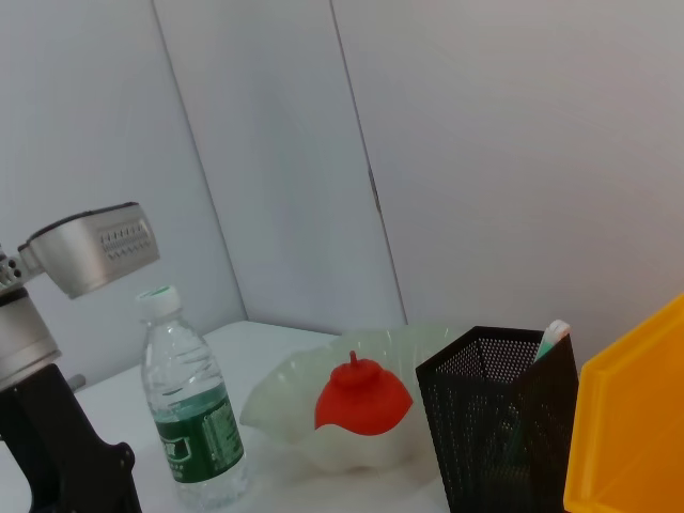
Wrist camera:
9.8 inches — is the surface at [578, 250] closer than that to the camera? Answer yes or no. no
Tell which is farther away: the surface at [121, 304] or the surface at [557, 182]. Farther: the surface at [121, 304]
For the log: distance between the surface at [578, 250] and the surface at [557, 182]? Just about 2.3 inches.
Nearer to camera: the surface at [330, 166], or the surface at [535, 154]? It's the surface at [535, 154].
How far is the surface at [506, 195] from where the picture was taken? About 22.7 inches from the camera.
